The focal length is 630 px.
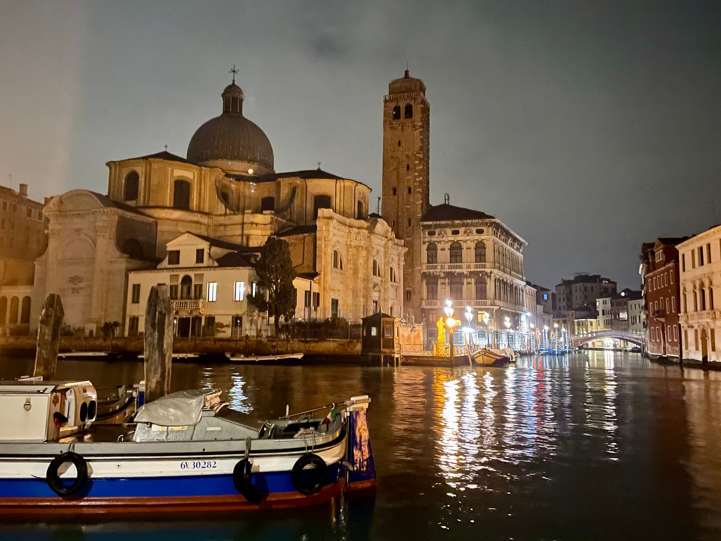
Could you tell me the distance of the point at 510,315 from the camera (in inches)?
2715

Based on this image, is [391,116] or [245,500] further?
[391,116]

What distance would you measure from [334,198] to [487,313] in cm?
1947

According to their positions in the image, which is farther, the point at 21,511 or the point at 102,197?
the point at 102,197

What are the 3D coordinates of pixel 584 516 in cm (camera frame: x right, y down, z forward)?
(310, 341, 887)

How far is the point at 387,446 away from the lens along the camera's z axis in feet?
44.3

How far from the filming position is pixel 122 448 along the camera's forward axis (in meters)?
8.89

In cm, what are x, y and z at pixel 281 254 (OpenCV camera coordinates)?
(-537, -110, 4271)

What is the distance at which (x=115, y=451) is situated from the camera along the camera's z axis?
8.89 metres

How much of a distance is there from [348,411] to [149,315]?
29.6ft

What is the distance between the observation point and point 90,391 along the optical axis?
433 inches

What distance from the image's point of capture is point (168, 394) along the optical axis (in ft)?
35.7

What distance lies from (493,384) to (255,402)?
13.2m

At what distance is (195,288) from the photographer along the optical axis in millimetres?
44935

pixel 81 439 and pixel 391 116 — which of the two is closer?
pixel 81 439

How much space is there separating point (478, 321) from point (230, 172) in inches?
1106

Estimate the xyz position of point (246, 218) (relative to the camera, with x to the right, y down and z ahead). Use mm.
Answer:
(-9735, -4412, 53520)

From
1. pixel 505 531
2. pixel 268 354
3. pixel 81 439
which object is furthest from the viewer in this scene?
pixel 268 354

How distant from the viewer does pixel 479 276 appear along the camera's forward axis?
63.5 meters

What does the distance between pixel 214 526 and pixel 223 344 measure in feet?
115

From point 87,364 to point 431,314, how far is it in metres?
35.8

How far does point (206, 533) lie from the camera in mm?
8275

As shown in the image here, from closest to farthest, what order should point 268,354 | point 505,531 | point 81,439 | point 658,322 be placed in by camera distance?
point 505,531, point 81,439, point 268,354, point 658,322
